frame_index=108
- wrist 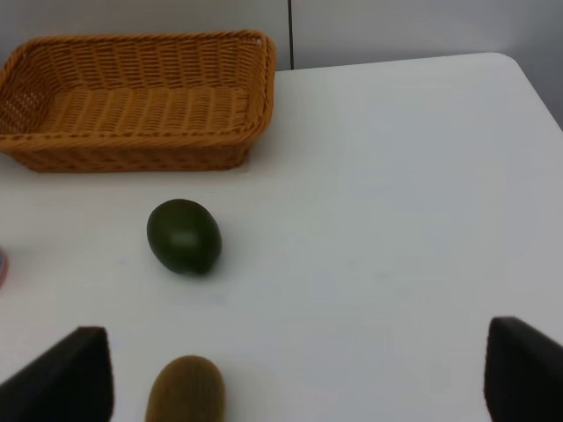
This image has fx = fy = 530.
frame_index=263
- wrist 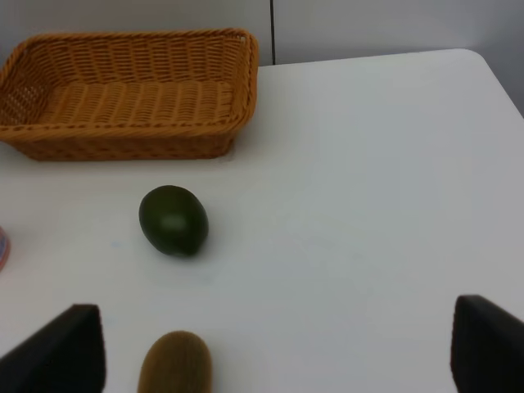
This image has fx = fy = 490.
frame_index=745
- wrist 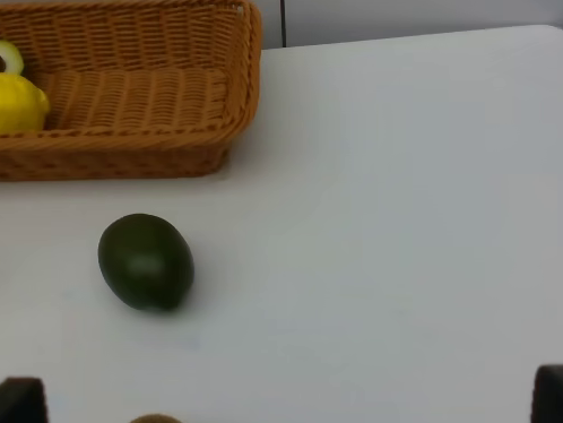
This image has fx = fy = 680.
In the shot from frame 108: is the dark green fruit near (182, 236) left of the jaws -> Yes
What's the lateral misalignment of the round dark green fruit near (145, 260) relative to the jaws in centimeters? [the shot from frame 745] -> 8.0 centimetres left
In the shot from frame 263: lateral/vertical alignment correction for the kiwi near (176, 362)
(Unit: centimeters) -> 6.3 centimetres left, then 16.5 centimetres down
